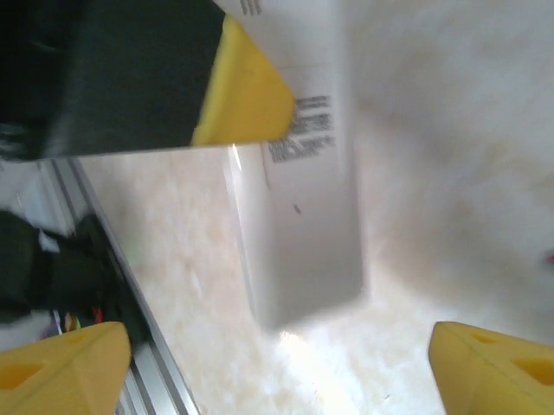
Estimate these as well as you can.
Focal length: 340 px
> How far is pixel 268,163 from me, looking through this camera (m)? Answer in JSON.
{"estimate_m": 0.119}
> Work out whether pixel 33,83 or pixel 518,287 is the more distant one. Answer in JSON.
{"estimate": "pixel 518,287"}
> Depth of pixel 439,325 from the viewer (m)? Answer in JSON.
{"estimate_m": 0.089}
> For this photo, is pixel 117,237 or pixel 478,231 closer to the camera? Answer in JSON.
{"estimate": "pixel 478,231"}
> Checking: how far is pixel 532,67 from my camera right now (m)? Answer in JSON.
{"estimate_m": 0.210}
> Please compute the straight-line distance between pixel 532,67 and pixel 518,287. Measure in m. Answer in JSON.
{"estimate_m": 0.137}
